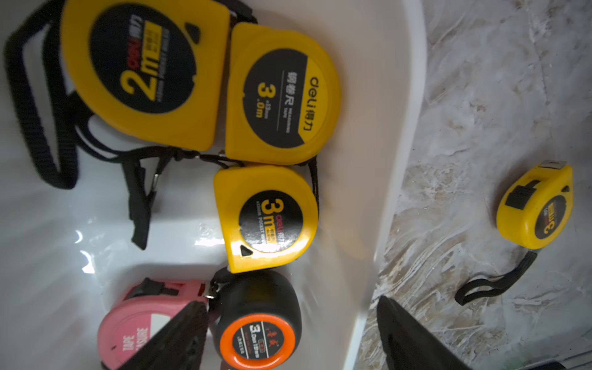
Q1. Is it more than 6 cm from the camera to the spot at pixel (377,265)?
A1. Yes.

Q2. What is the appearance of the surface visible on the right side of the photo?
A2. It is a grey surface with a marbled pattern.

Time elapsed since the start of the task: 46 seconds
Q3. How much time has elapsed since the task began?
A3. A total of 46 seconds has elapsed since the task began.

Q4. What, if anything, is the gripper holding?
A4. The gripper does not appear to be holding anything.

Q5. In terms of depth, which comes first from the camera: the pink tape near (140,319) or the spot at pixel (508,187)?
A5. pink tape near (140,319)

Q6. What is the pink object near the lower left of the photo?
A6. It is a tape measure.

